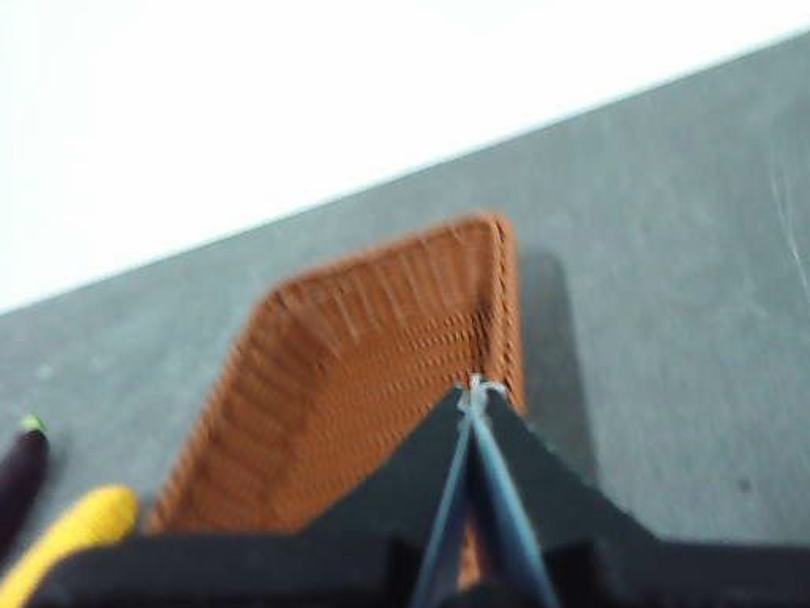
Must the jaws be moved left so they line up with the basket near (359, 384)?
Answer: Yes.
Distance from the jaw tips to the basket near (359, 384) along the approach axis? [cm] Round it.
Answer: 30
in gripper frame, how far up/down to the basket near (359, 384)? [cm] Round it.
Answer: 18 down
